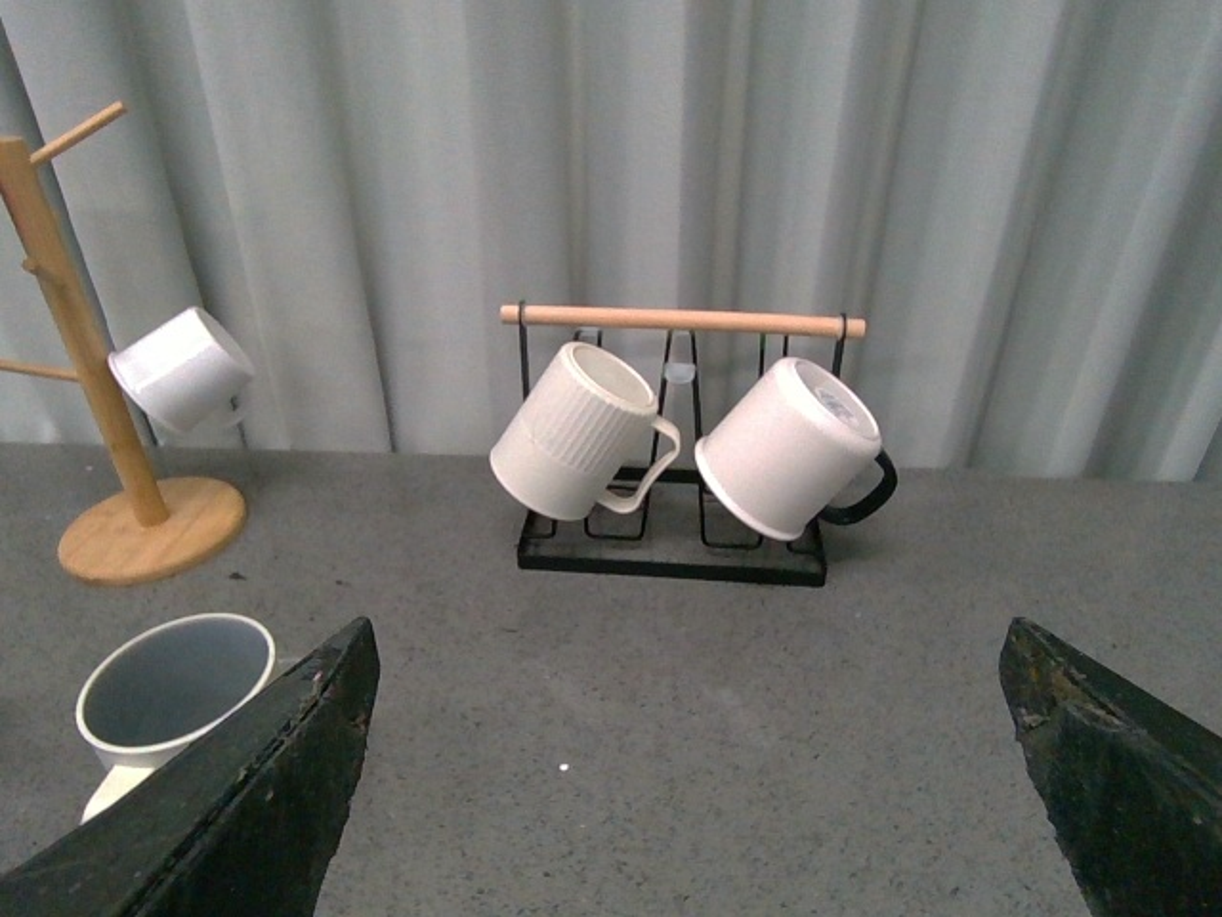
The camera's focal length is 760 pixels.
Operator: need width of the smooth white mug at (x=799, y=434)
Robot: about 11.2 cm
Operator: Looking at this photo, what's the depth of the black rack at (x=680, y=535)?
Robot: about 59.0 cm
